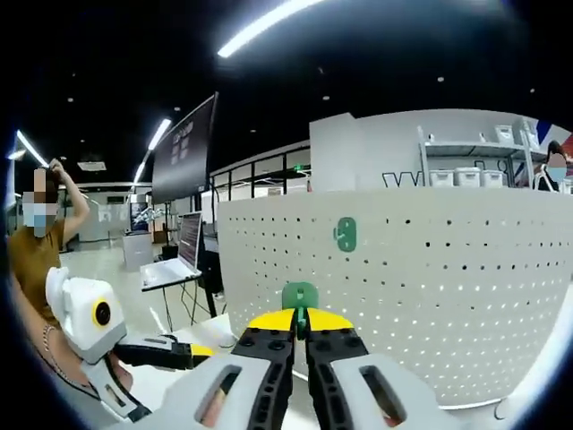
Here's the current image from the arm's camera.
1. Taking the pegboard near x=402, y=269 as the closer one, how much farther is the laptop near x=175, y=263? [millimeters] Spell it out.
five hundred seventy millimetres
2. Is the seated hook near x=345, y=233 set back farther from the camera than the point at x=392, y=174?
no
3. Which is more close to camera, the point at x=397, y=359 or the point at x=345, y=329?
the point at x=345, y=329
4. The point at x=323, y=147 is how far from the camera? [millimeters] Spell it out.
two thousand seven hundred eighty-eight millimetres
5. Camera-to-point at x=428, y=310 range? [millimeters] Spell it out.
one hundred seventy-three millimetres
